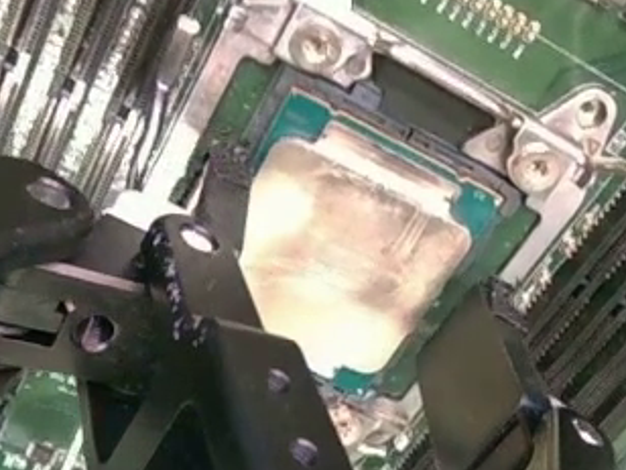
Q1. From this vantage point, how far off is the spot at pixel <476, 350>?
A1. That's 14.0 centimeters.

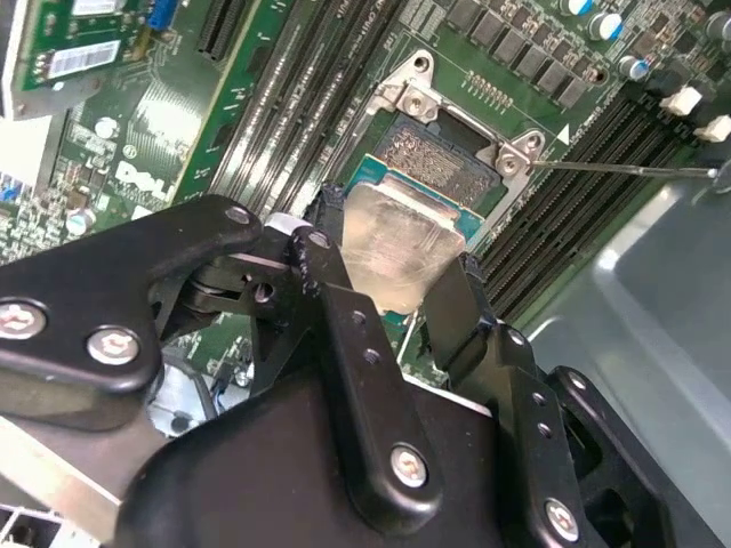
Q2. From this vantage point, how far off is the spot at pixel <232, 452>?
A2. That's 5.8 centimeters.

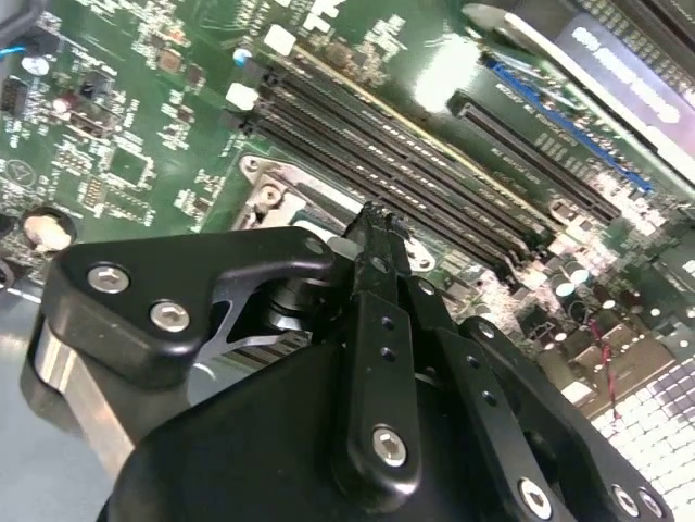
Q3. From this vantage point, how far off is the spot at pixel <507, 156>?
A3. That's 18.2 centimeters.

